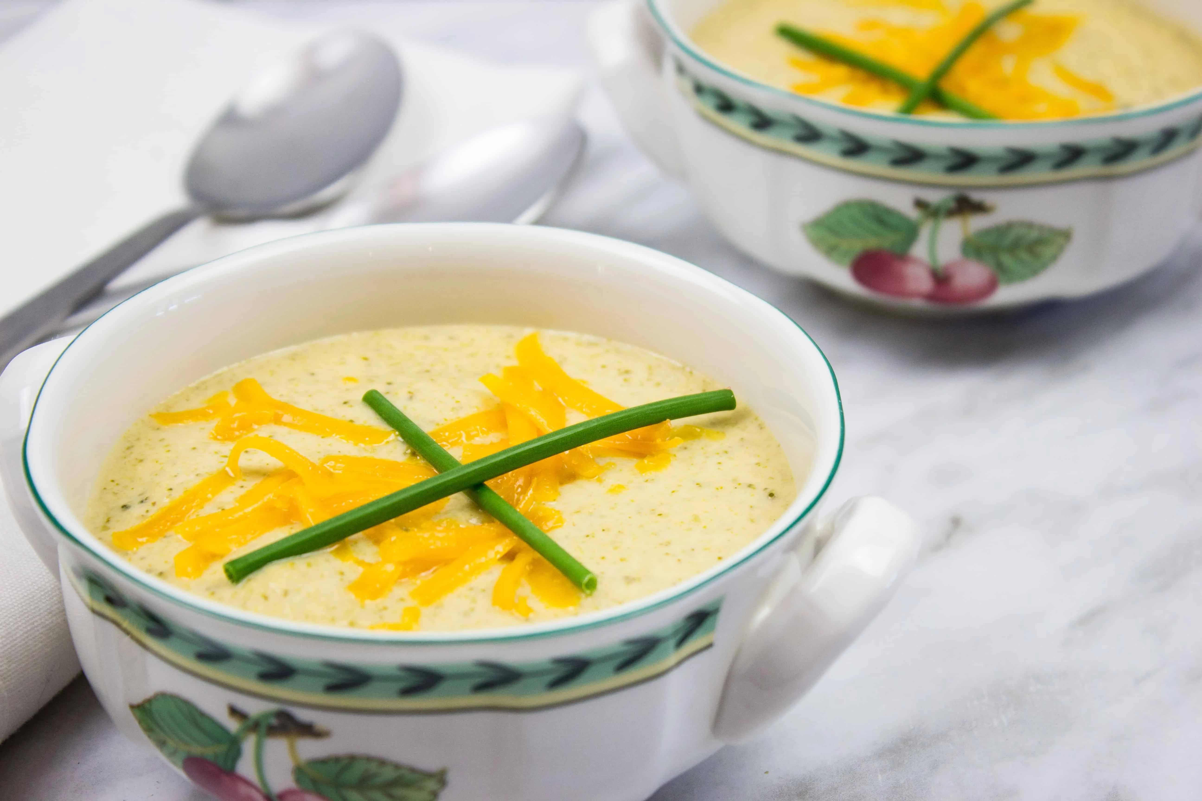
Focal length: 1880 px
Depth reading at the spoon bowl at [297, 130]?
0.427 metres

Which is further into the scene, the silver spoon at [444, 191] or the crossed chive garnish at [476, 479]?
The silver spoon

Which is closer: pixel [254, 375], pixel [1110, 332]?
Pixel [254, 375]

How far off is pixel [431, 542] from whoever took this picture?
0.263 metres

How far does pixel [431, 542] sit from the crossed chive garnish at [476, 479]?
0.011 metres

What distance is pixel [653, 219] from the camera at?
0.440 metres

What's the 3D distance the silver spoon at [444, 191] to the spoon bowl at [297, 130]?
0.045 metres

